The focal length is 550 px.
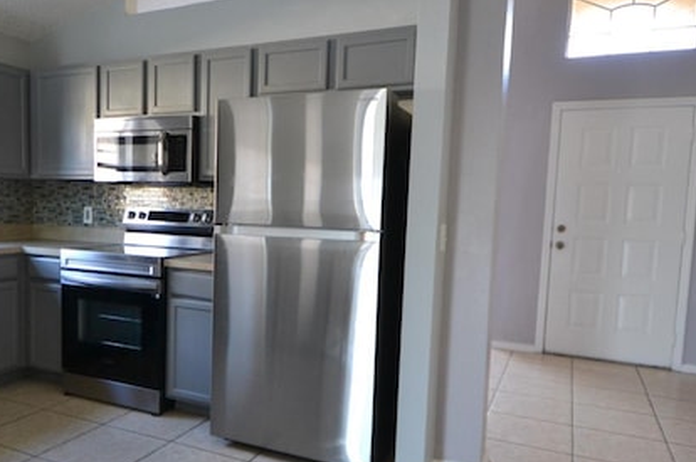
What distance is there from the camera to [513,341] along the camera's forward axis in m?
4.81

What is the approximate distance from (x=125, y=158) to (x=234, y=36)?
1043 mm

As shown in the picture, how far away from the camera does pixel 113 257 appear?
2.93 metres

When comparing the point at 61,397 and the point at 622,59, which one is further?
the point at 622,59

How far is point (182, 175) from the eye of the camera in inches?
129

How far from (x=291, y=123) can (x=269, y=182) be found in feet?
0.90

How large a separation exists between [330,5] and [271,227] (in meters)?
1.56

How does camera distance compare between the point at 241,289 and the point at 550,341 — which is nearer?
the point at 241,289

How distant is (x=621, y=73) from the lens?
14.6 feet

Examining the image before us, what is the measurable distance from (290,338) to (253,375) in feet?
0.91

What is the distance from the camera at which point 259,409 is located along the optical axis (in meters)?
2.51

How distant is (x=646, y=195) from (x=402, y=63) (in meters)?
2.51

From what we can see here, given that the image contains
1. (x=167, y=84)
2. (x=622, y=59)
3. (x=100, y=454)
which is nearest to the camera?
(x=100, y=454)

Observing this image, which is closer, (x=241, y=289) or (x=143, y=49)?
(x=241, y=289)

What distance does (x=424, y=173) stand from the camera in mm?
2314

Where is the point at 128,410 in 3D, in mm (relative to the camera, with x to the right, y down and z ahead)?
(-1235, 1013, 2930)

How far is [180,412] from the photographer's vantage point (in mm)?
2960

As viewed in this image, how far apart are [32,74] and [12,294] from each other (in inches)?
62.9

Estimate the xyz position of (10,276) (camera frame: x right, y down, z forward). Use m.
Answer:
(-2.08, 0.28, 3.15)

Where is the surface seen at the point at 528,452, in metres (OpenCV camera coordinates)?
(0.87, 1.10, 2.83)

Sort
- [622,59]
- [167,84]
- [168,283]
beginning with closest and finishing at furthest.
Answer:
1. [168,283]
2. [167,84]
3. [622,59]

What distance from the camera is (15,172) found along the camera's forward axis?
3596 millimetres

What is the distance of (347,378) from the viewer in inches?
93.4
